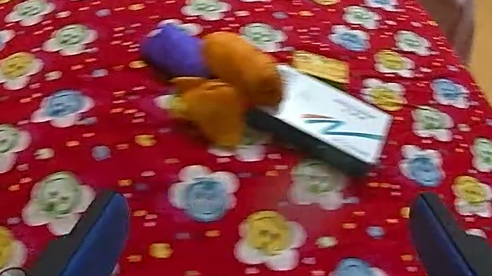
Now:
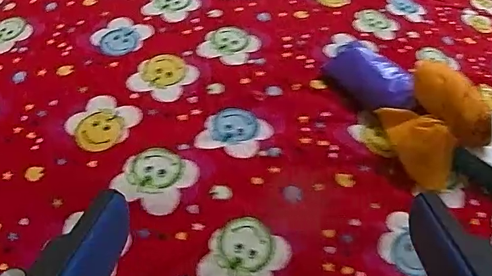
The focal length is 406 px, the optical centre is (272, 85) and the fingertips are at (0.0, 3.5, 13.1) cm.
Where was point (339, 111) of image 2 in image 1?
[152, 84]
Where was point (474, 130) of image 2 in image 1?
[260, 90]
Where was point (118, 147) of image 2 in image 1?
out of view
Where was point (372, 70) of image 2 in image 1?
[175, 46]
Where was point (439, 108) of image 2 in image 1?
[222, 72]
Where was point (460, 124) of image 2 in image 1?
[245, 85]
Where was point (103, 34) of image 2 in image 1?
out of view
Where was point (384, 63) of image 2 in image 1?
[189, 40]
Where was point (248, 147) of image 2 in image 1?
[71, 118]
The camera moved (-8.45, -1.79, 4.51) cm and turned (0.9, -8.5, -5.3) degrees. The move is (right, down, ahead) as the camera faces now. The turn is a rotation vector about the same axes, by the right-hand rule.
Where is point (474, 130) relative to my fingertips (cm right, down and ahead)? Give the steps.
Same point in image 1: (260, 90)
Lens distortion: too large to triangulate
Depth by eye ≈ 20.8 cm
Right of the camera ≈ 11.4 cm
Down from the camera ≈ 2.6 cm
Offset = (right, down, depth) - fingertips = (11.4, 2.6, 20.8) - (0.0, 3.5, 13.1) = (11.4, -0.9, 7.7) cm
Would closing now pinch that exact spot? no
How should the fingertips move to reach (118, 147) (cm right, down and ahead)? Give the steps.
Same point in image 1: out of view, so can't triangulate
Depth by eye ≈ 19.7 cm
Right of the camera ≈ -8.0 cm
Down from the camera ≈ 3.2 cm
Offset = (right, down, depth) - fingertips = (-8.0, 3.2, 19.7) - (0.0, 3.5, 13.1) = (-8.0, -0.3, 6.6) cm
Would closing now pinch that exact spot? no
